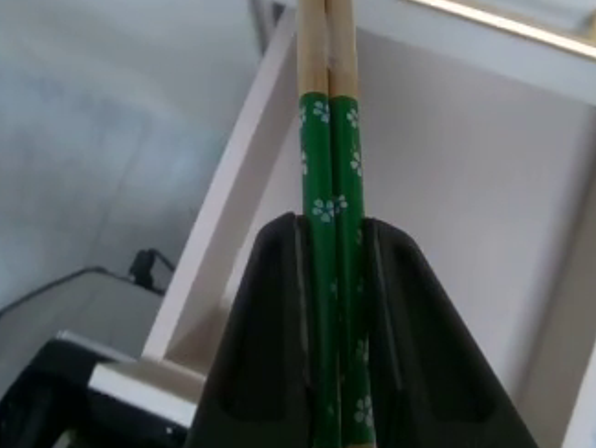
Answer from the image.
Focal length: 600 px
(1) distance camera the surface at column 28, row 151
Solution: Close to 111.3 centimeters.
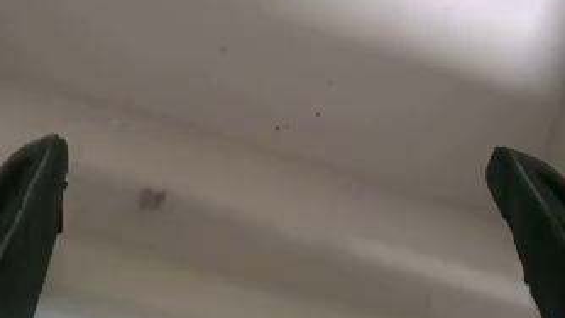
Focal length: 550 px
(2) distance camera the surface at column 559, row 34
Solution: Close to 29.7 centimeters.
